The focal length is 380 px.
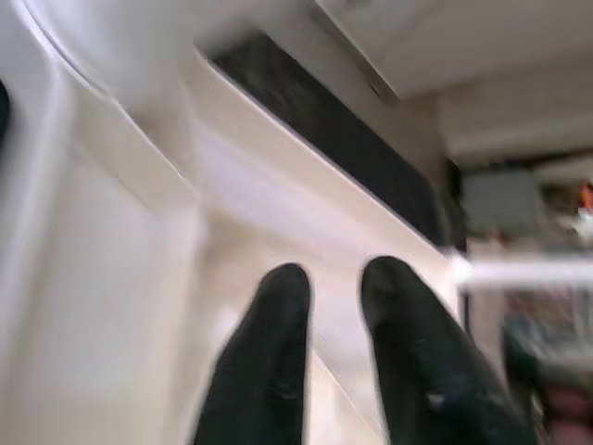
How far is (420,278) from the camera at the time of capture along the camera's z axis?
0.084 meters

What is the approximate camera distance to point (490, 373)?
6.3 cm

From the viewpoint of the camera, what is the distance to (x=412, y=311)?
7.3 cm
